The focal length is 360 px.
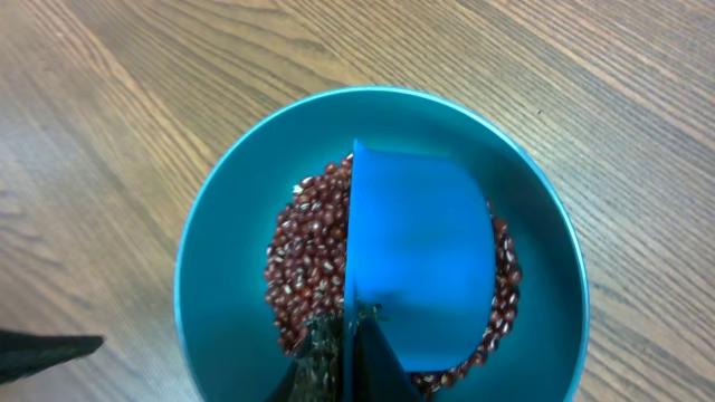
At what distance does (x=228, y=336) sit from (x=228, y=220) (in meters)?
0.058

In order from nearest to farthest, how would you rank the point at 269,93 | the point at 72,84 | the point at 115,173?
the point at 269,93
the point at 115,173
the point at 72,84

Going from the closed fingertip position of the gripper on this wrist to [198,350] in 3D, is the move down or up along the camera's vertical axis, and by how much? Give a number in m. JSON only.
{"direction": "down", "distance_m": 0.034}

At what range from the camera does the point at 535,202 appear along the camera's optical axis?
14.2cm

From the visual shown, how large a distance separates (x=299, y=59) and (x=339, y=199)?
0.135 metres

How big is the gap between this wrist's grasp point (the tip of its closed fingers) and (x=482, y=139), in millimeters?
94

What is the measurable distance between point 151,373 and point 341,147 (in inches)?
9.39

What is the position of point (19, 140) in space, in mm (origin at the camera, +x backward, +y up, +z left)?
(-335, 55, 313)

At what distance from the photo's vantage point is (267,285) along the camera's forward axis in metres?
0.210

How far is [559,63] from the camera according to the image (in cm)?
23.1

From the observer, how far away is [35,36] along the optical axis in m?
0.343

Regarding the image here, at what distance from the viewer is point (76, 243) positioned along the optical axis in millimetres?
309

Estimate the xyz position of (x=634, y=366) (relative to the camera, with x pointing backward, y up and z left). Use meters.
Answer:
(-0.206, -0.096, -0.160)

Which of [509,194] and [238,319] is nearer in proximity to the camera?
[509,194]

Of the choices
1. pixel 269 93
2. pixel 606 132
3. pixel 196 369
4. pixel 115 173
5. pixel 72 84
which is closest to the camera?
pixel 196 369

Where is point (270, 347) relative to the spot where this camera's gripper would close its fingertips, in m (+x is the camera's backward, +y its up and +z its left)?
(-0.103, -0.046, 0.046)

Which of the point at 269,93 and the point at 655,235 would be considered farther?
the point at 269,93

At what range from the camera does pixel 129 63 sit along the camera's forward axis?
313mm

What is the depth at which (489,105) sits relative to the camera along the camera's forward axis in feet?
0.782

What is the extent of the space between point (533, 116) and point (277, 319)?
0.659ft

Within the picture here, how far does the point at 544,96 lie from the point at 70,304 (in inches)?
15.78

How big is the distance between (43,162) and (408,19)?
0.342 m

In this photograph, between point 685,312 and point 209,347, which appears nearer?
point 209,347

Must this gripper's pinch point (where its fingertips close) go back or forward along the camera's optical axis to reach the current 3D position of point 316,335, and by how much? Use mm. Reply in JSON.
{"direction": "back", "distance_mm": 18}

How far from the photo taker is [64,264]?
31.0 centimetres

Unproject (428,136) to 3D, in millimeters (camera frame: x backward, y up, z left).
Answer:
(-174, 30, -35)

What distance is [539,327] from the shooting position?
154mm
